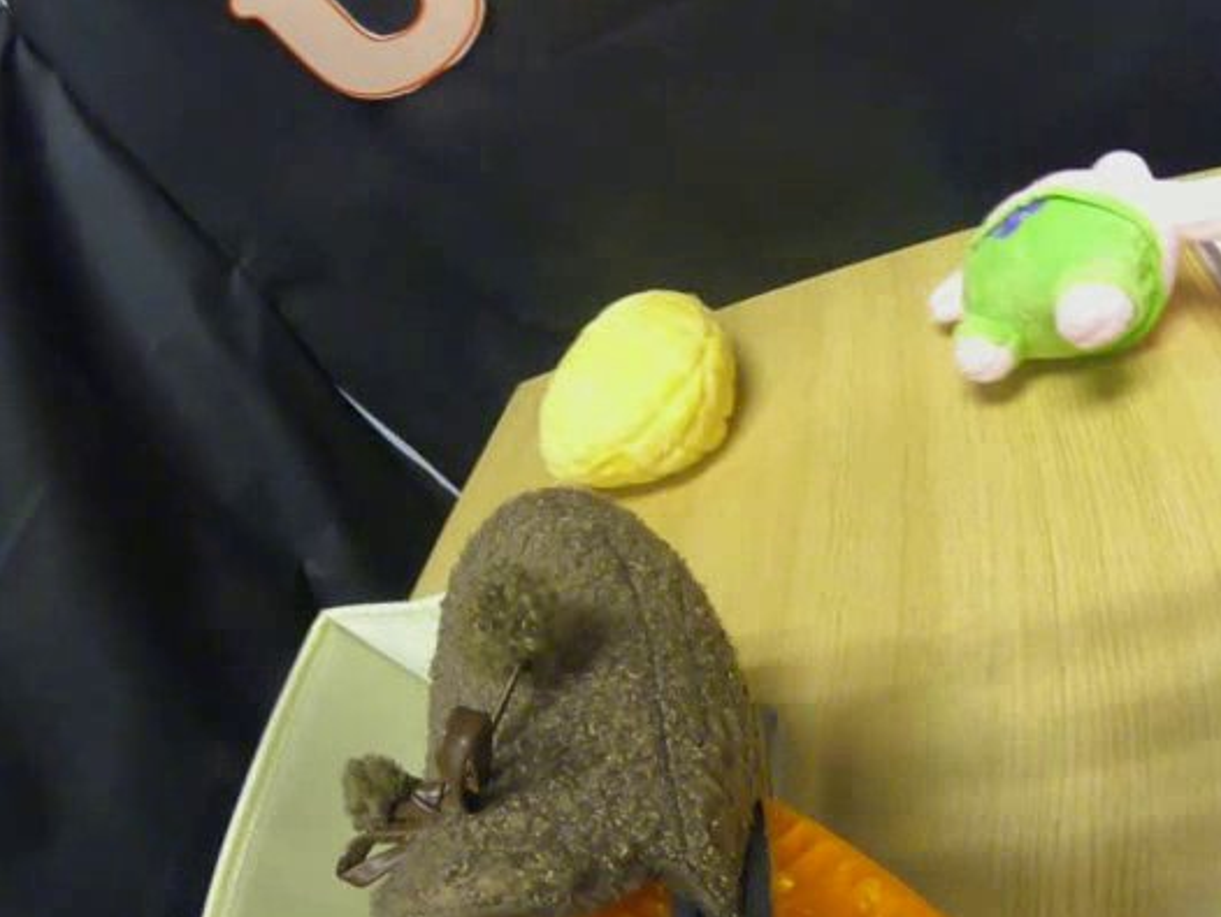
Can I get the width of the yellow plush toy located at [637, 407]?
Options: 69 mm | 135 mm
135 mm
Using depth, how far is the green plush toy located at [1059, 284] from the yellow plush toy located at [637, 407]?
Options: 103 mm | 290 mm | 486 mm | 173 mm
290 mm
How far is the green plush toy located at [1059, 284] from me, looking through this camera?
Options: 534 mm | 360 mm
360 mm
